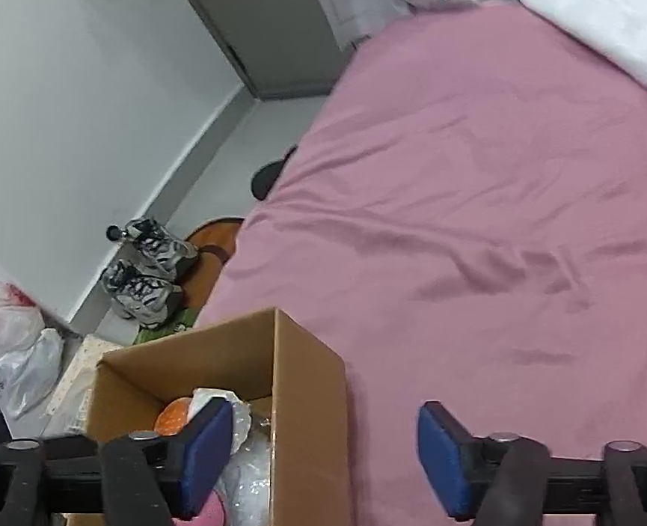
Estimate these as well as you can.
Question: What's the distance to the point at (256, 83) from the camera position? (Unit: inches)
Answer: 65.6

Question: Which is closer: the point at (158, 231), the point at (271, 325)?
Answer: point at (271, 325)

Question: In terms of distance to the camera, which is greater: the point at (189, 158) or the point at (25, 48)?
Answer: point at (189, 158)

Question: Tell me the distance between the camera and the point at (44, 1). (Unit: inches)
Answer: 45.0

